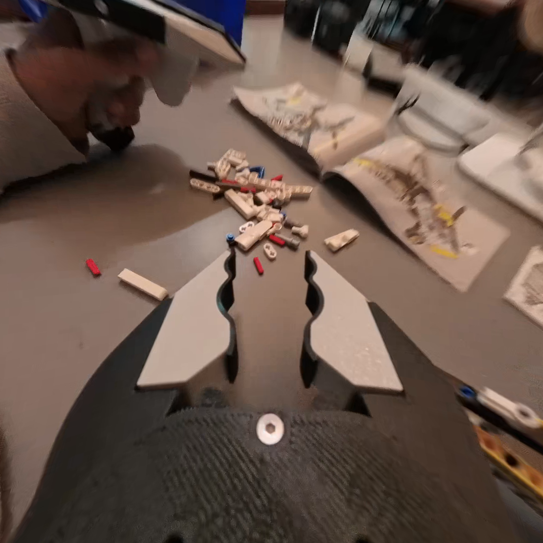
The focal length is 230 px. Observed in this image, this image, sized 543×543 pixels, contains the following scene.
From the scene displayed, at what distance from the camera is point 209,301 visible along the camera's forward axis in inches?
3.59

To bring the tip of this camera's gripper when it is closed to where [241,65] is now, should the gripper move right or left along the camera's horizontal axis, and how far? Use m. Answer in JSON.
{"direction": "left", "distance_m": 0.025}

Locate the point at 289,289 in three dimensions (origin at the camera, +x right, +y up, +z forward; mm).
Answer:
(15, -15, 189)

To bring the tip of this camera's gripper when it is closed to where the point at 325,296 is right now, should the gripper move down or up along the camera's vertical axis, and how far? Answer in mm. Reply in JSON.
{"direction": "down", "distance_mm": 25}

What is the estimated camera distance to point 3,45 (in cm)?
31.9

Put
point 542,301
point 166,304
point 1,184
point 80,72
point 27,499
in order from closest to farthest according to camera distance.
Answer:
point 166,304 → point 27,499 → point 80,72 → point 1,184 → point 542,301

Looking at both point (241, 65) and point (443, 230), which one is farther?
point (443, 230)

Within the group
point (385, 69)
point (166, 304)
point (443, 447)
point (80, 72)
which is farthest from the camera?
point (385, 69)

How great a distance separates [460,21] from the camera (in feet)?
3.84

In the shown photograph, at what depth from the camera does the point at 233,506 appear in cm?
4.0

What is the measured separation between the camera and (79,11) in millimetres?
141

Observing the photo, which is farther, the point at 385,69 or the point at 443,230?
the point at 385,69

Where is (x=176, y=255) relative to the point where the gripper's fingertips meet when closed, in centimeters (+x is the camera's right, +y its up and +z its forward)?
(-7.9, -0.1, 3.9)

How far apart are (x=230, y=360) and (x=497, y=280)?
0.907 ft

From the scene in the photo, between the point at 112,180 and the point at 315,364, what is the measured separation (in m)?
0.26

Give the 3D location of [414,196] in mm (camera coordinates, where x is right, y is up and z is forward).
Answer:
(157, 82, 250)

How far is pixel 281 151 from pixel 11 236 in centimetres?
27.1

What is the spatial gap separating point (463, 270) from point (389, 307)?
0.10 meters

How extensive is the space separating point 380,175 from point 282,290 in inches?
6.69

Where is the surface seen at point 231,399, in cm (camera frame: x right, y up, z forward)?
(-2.6, -8.1, 14.4)

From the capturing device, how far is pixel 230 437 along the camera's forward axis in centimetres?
4.8

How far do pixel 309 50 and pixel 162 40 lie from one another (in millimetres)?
453

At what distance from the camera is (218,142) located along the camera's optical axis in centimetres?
27.6

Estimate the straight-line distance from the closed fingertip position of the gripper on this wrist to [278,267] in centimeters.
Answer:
4.7

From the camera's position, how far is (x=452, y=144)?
13.66 inches

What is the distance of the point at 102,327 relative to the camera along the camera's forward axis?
0.16 metres

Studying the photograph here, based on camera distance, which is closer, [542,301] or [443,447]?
[443,447]
